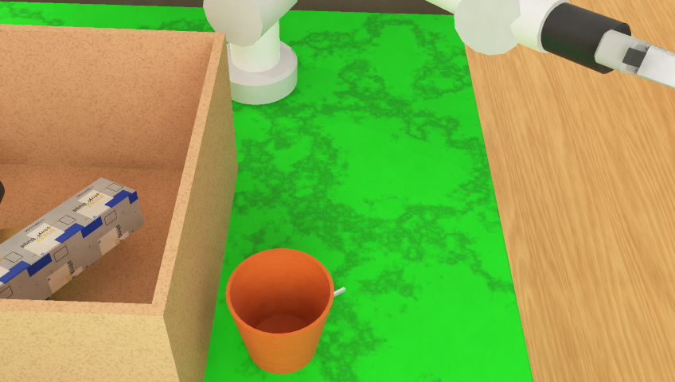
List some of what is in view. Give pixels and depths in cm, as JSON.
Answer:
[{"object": "cup", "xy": [280, 307], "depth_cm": 62.8}]

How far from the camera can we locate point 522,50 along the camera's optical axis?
7.331ft

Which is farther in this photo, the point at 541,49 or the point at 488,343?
the point at 541,49

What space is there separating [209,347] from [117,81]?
0.262m

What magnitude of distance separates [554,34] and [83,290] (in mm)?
505

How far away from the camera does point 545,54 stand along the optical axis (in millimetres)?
2224

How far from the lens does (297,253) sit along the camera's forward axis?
0.589 m

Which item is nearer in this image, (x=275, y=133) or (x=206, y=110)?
(x=206, y=110)

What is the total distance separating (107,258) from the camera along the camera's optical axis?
672 millimetres

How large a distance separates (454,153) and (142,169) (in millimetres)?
335

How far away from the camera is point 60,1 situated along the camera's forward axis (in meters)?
1.057

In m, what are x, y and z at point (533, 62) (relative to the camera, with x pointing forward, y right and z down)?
(2.193, 0.599, -0.392)

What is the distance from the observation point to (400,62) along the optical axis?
905 millimetres

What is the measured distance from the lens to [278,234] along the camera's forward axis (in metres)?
0.703

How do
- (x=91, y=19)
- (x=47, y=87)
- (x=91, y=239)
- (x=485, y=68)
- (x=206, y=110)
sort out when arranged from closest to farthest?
(x=206, y=110), (x=91, y=239), (x=47, y=87), (x=91, y=19), (x=485, y=68)

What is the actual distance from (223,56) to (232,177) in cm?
13.8

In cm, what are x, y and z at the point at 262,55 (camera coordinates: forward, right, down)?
(80.9, -8.5, -15.3)

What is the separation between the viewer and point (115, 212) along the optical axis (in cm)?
62.4
